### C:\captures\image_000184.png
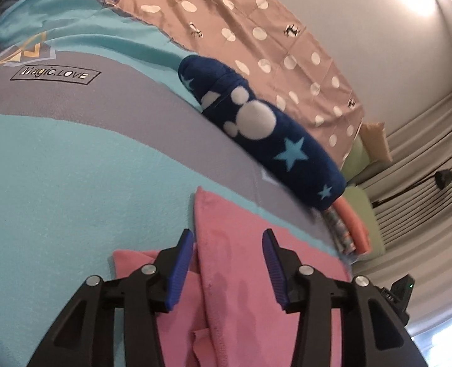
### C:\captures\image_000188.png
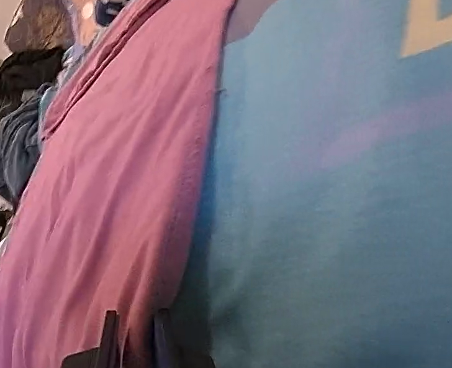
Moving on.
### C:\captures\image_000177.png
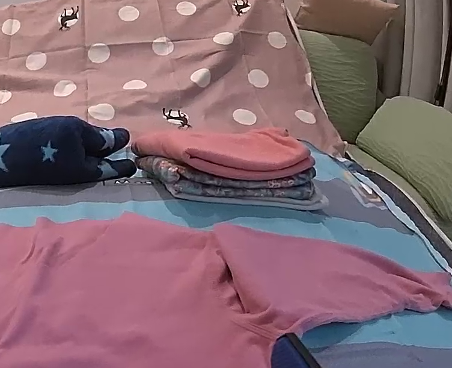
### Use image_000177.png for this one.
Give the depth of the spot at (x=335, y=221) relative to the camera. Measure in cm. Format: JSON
{"estimate_cm": 51.5}

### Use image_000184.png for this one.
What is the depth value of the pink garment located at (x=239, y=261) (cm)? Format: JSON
{"estimate_cm": 15.3}

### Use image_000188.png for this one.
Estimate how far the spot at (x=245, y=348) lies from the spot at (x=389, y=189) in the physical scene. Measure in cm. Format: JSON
{"estimate_cm": 6.2}

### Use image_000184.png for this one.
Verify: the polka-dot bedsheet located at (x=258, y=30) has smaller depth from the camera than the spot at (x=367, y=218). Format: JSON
{"estimate": true}

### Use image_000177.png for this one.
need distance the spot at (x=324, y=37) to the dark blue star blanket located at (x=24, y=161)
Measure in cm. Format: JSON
{"estimate_cm": 120.0}

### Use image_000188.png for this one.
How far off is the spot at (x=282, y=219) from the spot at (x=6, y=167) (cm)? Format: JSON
{"estimate_cm": 128.9}

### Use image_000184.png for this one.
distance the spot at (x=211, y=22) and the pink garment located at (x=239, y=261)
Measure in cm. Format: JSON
{"estimate_cm": 76.4}

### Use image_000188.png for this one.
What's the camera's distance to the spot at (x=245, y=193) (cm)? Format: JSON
{"estimate_cm": 13.7}

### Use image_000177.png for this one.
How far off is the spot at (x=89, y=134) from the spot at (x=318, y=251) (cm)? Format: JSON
{"estimate_cm": 33.7}

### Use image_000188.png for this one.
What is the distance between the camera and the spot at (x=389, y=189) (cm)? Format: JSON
{"estimate_cm": 9.7}

